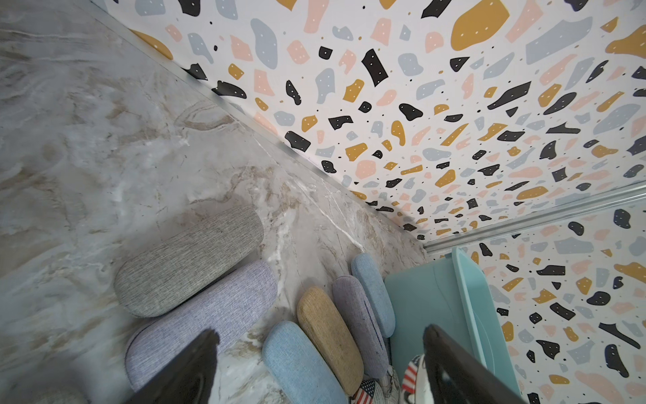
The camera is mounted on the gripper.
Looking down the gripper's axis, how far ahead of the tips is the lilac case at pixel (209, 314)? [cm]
9.5cm

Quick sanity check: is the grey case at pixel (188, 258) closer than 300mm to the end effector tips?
Yep

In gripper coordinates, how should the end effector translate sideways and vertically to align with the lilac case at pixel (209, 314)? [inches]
Left by 4.3in and down by 3.9in

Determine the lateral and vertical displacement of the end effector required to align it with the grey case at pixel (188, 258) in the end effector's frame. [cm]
Left by 13.0cm and down by 5.4cm

